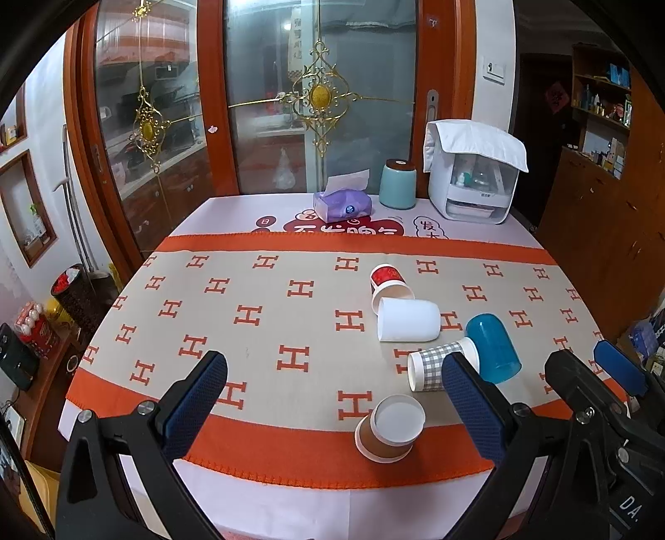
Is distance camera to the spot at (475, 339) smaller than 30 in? Yes.
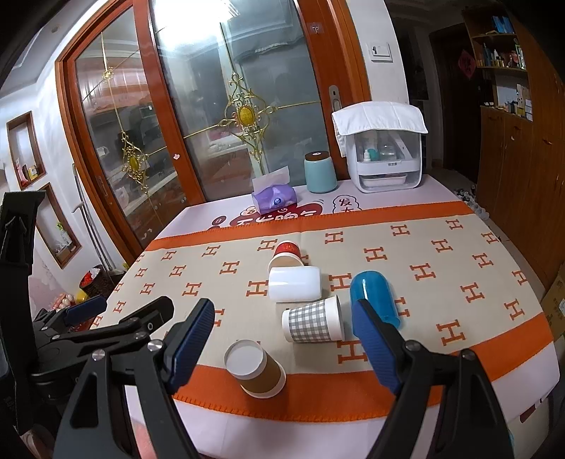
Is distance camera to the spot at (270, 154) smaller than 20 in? No.
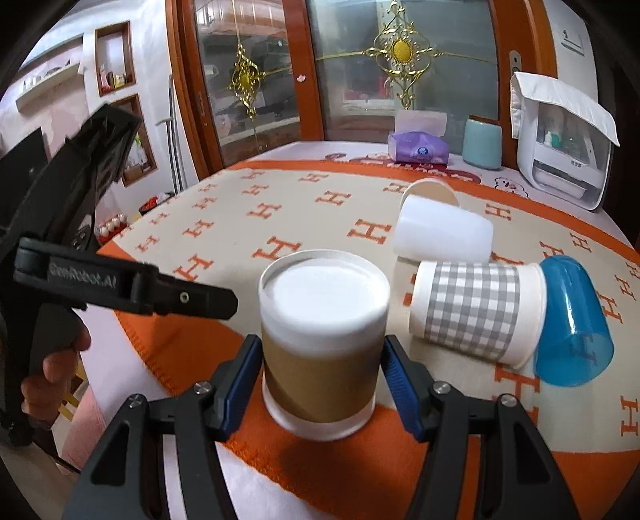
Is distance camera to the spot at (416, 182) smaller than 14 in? Yes.
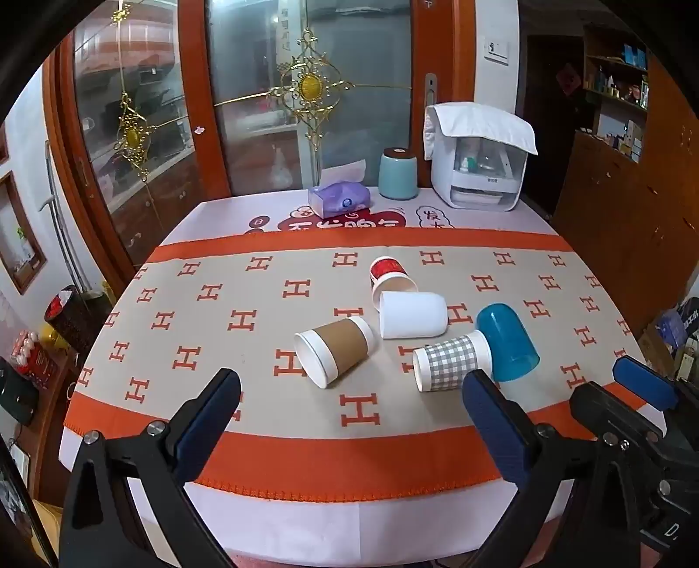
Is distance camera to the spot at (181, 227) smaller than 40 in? Yes.
